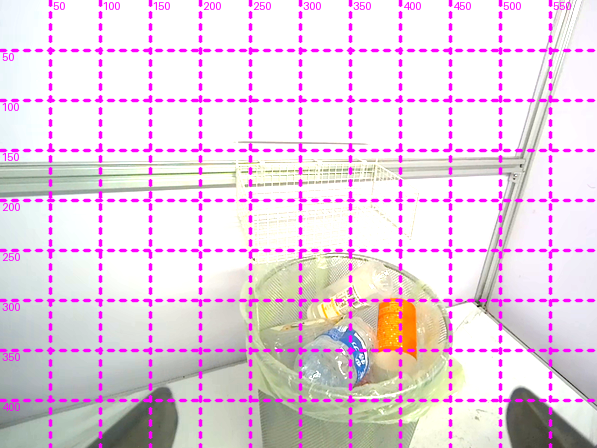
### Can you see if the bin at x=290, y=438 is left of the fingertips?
yep

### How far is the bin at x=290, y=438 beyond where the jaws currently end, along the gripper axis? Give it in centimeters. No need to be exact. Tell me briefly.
The gripper's remaining advance to be level with the bin at x=290, y=438 is 17cm.

